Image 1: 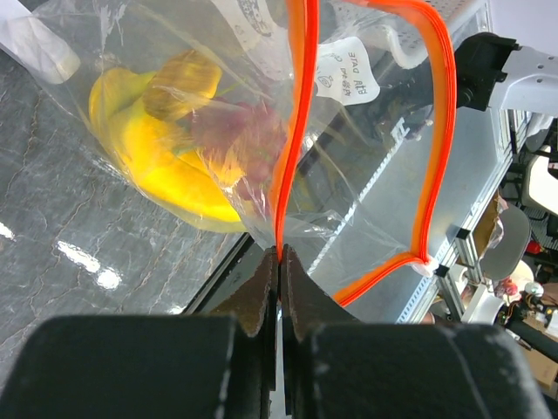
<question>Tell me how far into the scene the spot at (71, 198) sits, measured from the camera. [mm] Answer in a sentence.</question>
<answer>The spot at (71, 198) is at a depth of 287 mm.</answer>
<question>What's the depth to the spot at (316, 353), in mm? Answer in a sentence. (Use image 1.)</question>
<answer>The z-distance from the camera to the spot at (316, 353) is 33 mm.</answer>
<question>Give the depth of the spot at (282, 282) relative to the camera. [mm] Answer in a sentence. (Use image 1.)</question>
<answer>The spot at (282, 282) is at a depth of 108 mm.</answer>
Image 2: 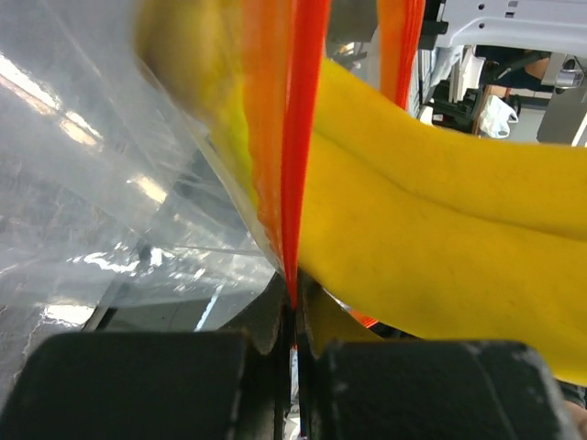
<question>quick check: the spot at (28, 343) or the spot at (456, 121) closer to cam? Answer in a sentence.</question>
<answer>Comparing how far the spot at (28, 343) and the spot at (456, 121) are from the camera, the nearer is the spot at (28, 343).</answer>
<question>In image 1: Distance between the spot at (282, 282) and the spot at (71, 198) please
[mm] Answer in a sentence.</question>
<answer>A string stretched from the spot at (282, 282) to the spot at (71, 198) would measure 257 mm.</answer>
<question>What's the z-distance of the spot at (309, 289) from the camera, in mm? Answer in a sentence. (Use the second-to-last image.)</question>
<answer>The spot at (309, 289) has a depth from the camera of 98 mm.</answer>
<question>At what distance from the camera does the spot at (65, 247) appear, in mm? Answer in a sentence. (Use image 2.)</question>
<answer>The spot at (65, 247) sits 255 mm from the camera.</answer>
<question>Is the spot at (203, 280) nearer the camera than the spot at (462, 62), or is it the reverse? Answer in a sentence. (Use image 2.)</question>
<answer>Comparing the spot at (203, 280) and the spot at (462, 62), the smaller distance from the camera belongs to the spot at (203, 280).</answer>
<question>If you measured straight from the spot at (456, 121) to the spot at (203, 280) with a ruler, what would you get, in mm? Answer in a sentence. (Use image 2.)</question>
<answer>The segment joining the spot at (456, 121) and the spot at (203, 280) has a length of 3427 mm.</answer>
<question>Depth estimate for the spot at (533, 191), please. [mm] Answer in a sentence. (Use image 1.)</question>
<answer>The photo places the spot at (533, 191) at a depth of 2535 mm.</answer>
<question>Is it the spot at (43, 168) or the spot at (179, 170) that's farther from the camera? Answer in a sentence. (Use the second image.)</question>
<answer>Between the spot at (179, 170) and the spot at (43, 168), the one that lies farther from the camera is the spot at (179, 170).</answer>
